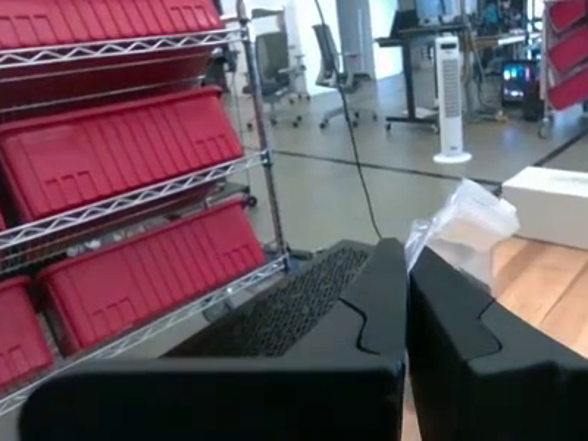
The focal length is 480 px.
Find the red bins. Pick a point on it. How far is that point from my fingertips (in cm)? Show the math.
Where the fingertips would meet: at (405, 264), depth ≈ 11.0 cm
Red bins: at (63, 133), depth ≈ 104.6 cm
Forward = object depth - fingertip depth = 104.6 - 11.0 = 93.6 cm
Right of the fingertips ≈ -66.7 cm
Down from the fingertips ≈ -12.5 cm
Distance = sqrt(forward^2 + right^2 + down^2) = sqrt(93.6^2 + (-66.7)^2 + (-12.5)^2) = 115.6 cm
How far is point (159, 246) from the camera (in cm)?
124.5
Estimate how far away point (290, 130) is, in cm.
512.9
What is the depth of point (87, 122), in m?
1.083
